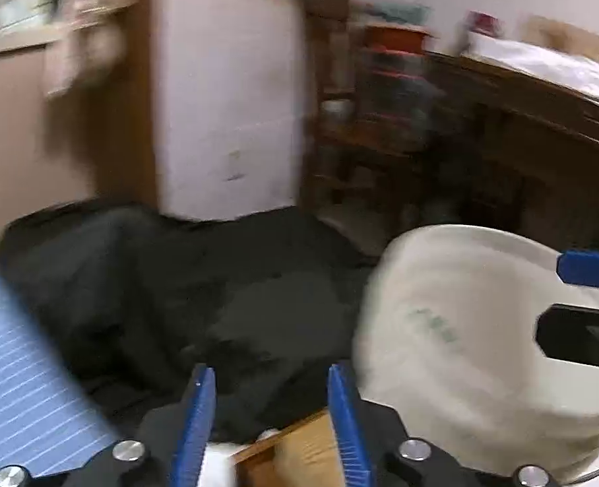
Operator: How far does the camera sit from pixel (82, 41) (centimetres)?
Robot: It's roughly 73.9 centimetres from the lens.
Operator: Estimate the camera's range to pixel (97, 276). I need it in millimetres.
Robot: 707 millimetres, roughly.
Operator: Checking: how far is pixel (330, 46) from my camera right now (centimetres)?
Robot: I'd estimate 139.2 centimetres.
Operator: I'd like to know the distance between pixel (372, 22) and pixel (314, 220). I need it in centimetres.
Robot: Around 94.2 centimetres.
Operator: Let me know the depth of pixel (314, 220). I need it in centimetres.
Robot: It's roughly 124.8 centimetres from the lens.
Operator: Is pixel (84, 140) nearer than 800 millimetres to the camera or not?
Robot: No
